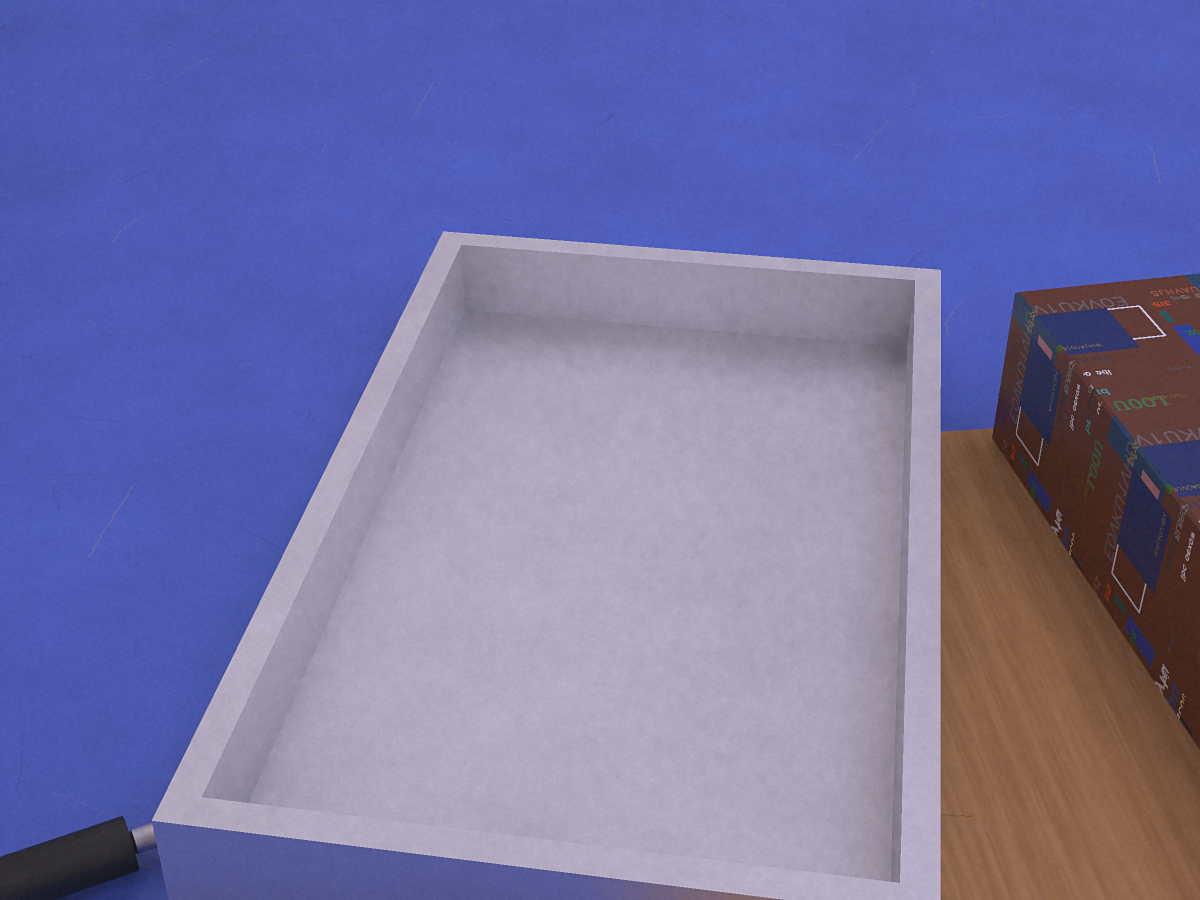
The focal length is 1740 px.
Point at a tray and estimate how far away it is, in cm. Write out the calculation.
Pixel: (600, 599)
Opposite edges: (278, 565), (940, 565)
Span in the image = 940 - 278 = 662 px
True span ≈ 16.0 cm
Distance from the camera = focal length * true span / span in the image = 1740 * 16.0 / 662 = 42.1 cm
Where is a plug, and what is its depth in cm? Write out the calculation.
Pixel: (74, 861)
Opposite edges: (67, 834), (85, 888)
Span in the image = sqrt((85 - 67)^2 + (888 - 834)^2) = 57 px
True span ≈ 1.2 cm
Distance from the camera = focal length * true span / span in the image = 1740 * 1.2 / 57 = 36.6 cm
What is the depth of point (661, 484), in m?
0.489
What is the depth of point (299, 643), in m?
0.418
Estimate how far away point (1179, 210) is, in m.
0.634
